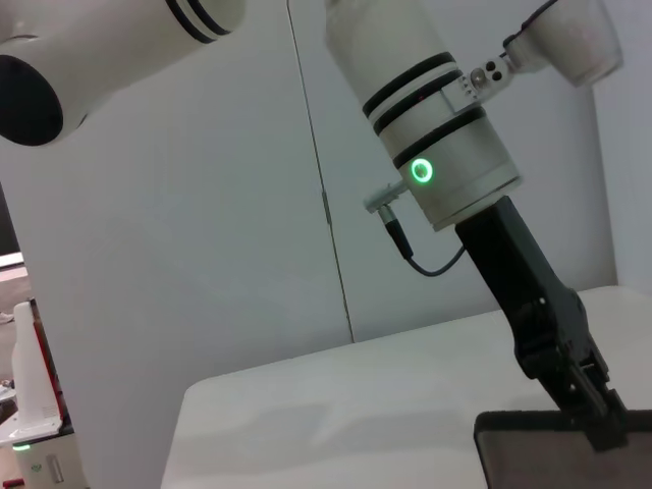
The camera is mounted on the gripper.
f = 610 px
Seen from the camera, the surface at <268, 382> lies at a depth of 73.4 centimetres.
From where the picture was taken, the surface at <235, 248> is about 79.5 centimetres away.
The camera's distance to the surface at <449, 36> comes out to 78.4 centimetres.
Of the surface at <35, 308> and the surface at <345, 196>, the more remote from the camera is the surface at <35, 308>.
